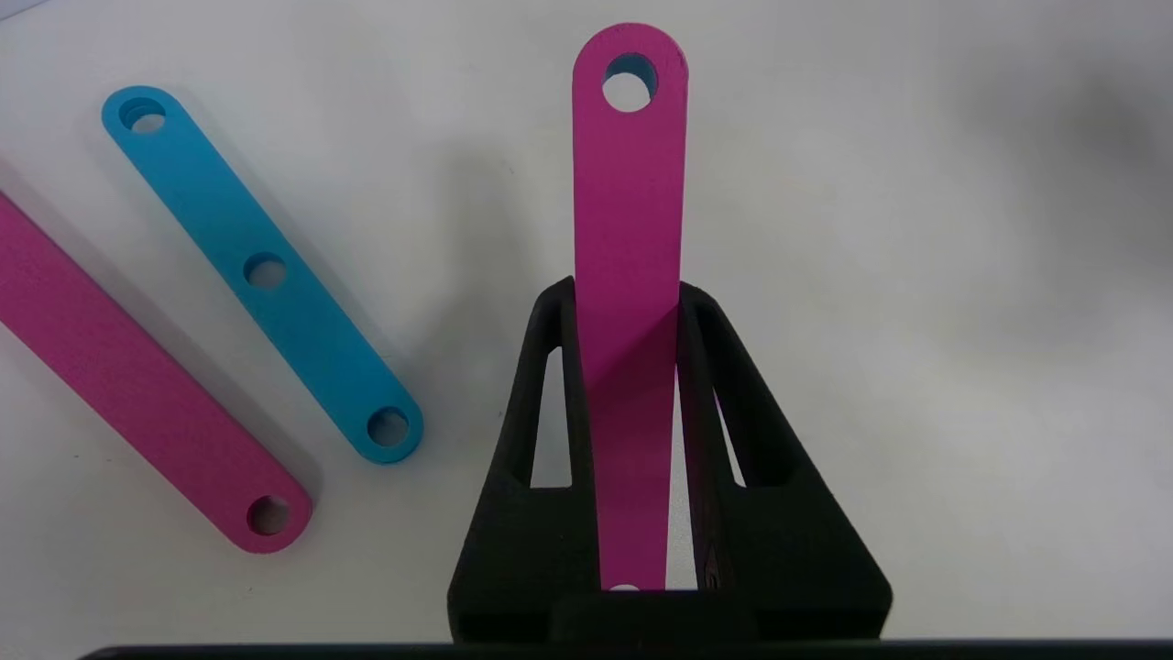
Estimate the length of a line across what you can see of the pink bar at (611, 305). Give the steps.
Real size ≈ 2.0 cm
Edges: (575, 304), (678, 307)
Size in the image = √((678 - 575)² + (307 - 304)²) = 103 px
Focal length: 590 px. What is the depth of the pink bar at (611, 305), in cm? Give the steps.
Distance = focal length × real size / size in the image = 590 × 2.0 / 103 = 11.5 cm
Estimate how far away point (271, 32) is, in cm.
17.5
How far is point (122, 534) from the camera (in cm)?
13.4
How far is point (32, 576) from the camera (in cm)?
12.8
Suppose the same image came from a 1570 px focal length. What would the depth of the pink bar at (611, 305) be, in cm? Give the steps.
Distance = focal length × real size / size in the image = 1570 × 2.0 / 103 = 30.5 cm
